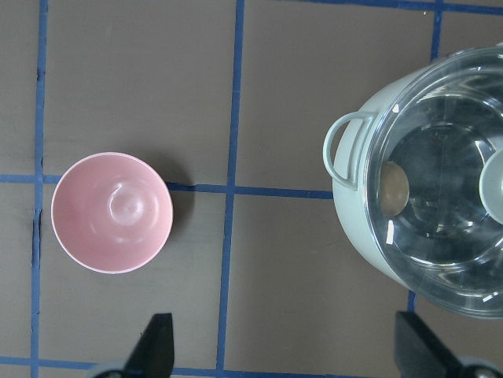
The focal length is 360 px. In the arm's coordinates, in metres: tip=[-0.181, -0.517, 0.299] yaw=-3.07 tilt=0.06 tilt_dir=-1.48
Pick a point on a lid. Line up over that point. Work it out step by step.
Lid: pixel (434, 184)
Going straight down, the gripper lands at: (264, 224)
Gap right in the image ≈ 0.196 m
Gap up in the image ≈ 0.050 m
Image right, in the arm's axes = (cos(yaw), sin(yaw)) = (cos(-3.07), sin(-3.07)) = (-0.997, -0.072)
Image up, in the arm's axes = (-sin(yaw), cos(yaw)) = (0.072, -0.997)
Move = gap right × image right + gap up × image up = 0.196 × (-0.997, -0.072) + 0.050 × (0.072, -0.997) = (-0.192, -0.064) m
Goal = tip + move = (-0.181, -0.517) + (-0.192, -0.064) = (-0.373, -0.581) m
Distance to move = √((-0.192)² + (-0.064)²) = 0.202 m
Already lined up (within 0.02 m)? 0.202 ≥ 0.02, so no
